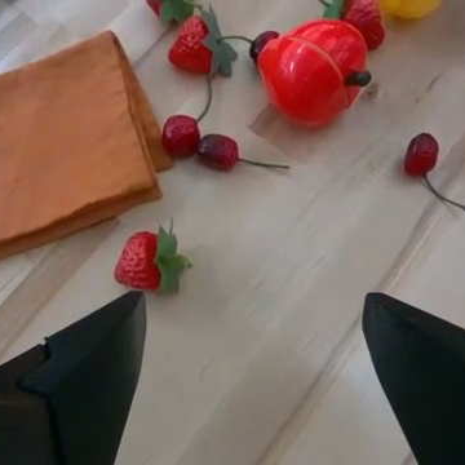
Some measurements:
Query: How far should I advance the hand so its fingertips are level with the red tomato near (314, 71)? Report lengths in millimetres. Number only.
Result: 141
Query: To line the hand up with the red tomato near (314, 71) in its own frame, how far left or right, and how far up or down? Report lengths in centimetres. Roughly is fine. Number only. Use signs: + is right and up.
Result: 4, 6
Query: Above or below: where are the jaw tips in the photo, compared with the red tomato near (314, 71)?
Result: below
